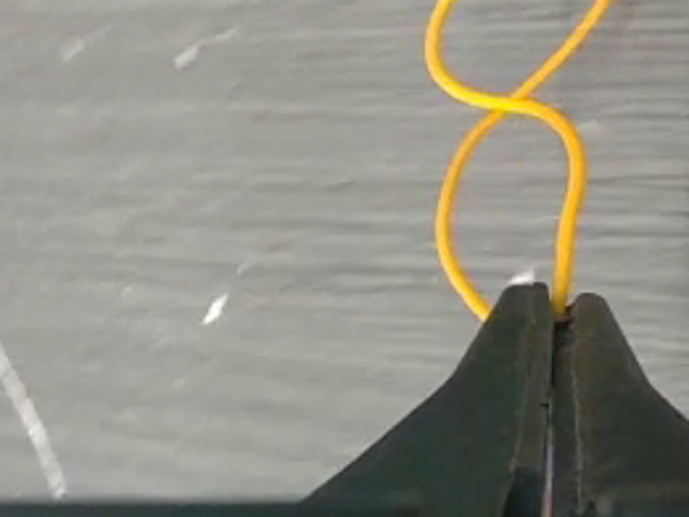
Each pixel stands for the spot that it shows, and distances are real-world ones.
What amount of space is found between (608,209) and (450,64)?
0.147ft

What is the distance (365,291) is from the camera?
252 millimetres

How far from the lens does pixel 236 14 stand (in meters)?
0.261

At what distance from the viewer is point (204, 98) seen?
0.882 feet

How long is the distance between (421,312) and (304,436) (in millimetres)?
43

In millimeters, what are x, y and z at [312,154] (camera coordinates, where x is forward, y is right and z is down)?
(254, -6, -23)

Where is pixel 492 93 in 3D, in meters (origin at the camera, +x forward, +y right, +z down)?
(0.228, 0.030, -0.033)

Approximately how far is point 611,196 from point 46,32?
0.494 ft

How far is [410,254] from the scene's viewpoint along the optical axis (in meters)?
0.244

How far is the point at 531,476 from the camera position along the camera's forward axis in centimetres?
8.7

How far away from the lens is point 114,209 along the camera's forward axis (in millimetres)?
289

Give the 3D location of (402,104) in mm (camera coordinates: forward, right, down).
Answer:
(240, 13, -32)

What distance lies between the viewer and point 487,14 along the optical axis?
0.226 meters

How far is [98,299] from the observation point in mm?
296

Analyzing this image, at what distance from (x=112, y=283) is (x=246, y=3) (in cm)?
7.8

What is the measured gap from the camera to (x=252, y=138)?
26.3 centimetres
